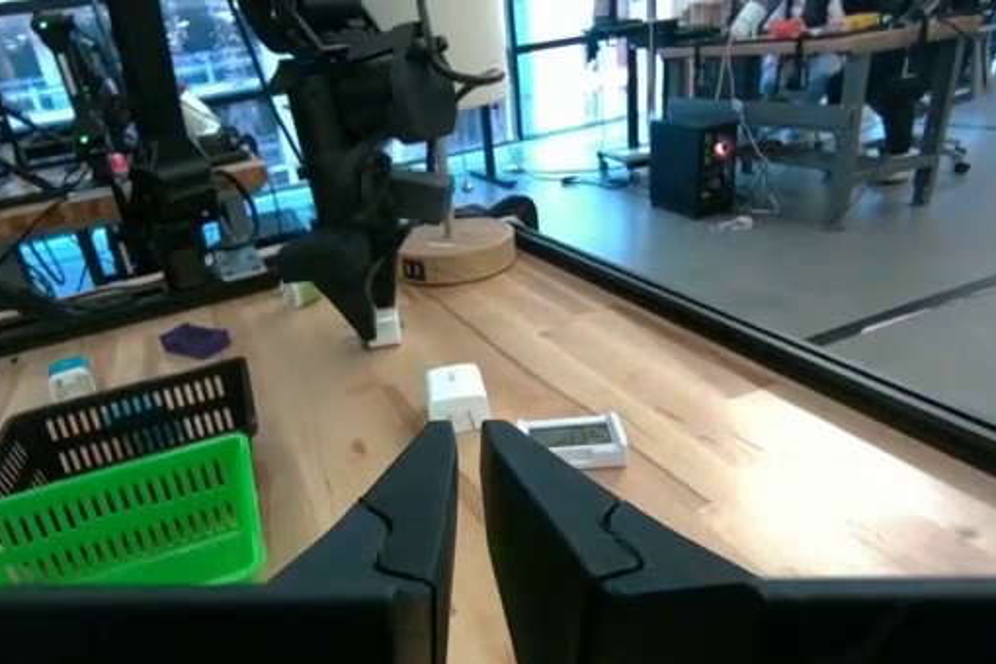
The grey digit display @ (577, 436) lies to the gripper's right.
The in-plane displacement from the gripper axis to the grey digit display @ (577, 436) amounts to 81 millimeters right and 124 millimeters down.
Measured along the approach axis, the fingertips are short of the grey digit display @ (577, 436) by 237 millimeters.
